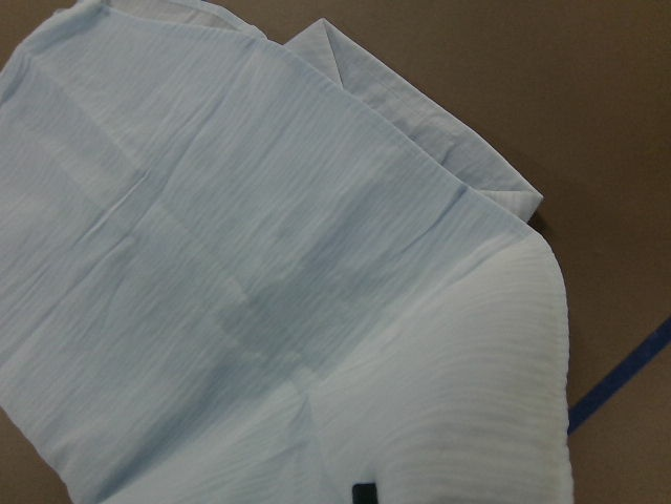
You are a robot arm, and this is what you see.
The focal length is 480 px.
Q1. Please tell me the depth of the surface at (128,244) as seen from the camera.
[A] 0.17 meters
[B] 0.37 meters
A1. B

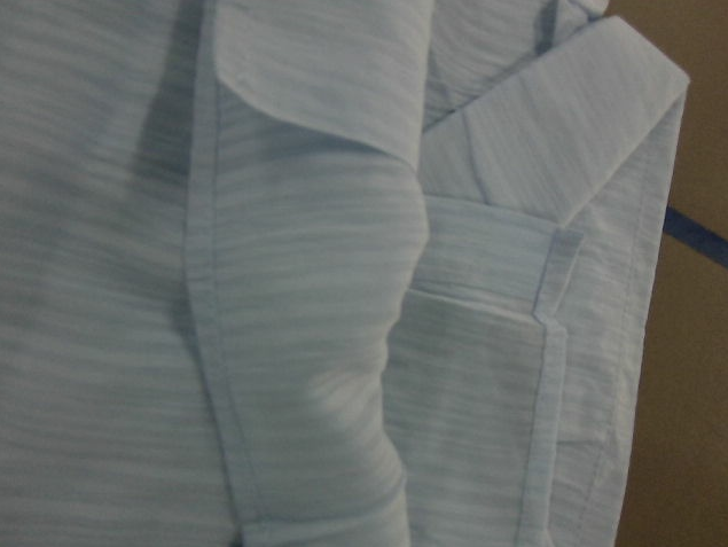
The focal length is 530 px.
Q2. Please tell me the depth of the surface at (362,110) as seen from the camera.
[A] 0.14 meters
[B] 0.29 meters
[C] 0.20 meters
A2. A

